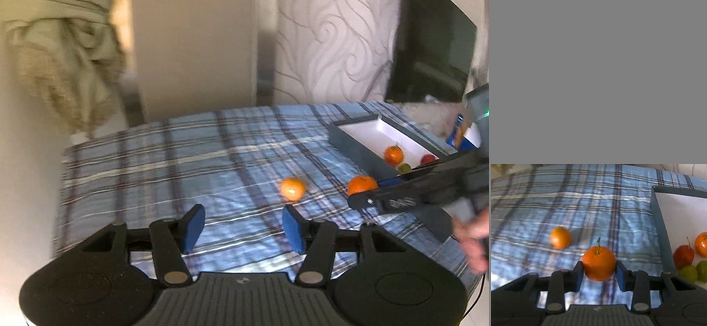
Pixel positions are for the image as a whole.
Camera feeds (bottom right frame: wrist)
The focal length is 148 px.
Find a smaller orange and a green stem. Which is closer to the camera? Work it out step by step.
Smaller orange: at (560, 237), depth ≈ 20.7 cm
Green stem: at (598, 251), depth ≈ 13.6 cm
Compare the depths: 13.6 < 20.7
Closer: green stem
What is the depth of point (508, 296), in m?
0.056
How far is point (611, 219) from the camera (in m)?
0.254
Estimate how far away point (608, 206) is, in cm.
28.0
